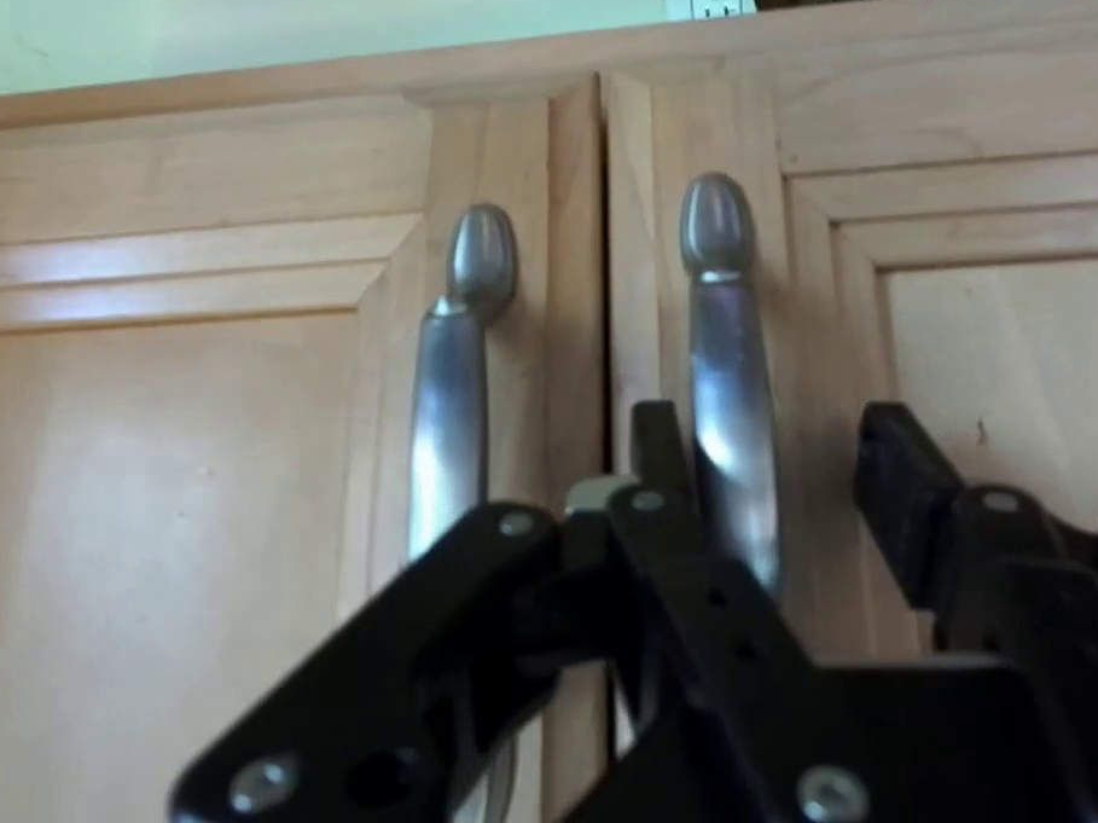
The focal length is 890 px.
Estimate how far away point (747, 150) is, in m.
0.199
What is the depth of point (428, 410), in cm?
16.6
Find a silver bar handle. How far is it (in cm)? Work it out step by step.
Pixel: (730, 371)
Opposite edges: (692, 387), (768, 382)
Size in the image = sqrt((768 - 692)^2 + (387 - 382)^2) = 76 px
True size: about 1.4 cm
Distance = focal length * true size / size in the image = 890 * 1.4 / 76 = 16.4 cm
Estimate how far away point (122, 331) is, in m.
0.219
